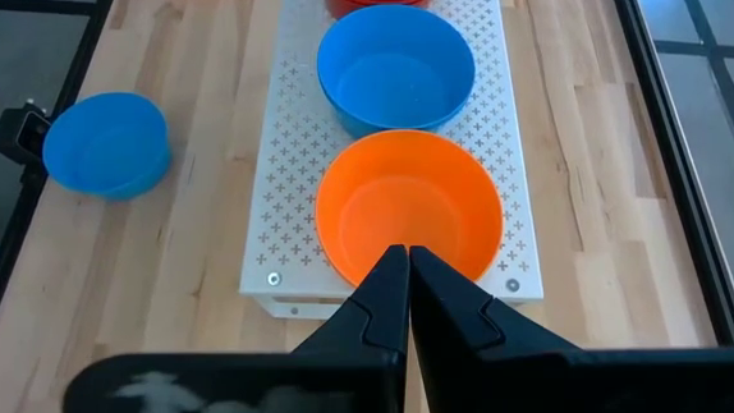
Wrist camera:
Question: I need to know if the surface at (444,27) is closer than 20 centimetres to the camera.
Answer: No

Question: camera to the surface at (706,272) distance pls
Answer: ~44.5 centimetres

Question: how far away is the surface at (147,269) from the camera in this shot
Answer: ~42.6 centimetres

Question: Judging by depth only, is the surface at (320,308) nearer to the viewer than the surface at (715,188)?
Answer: Yes

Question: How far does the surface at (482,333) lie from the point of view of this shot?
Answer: ~6.4 centimetres

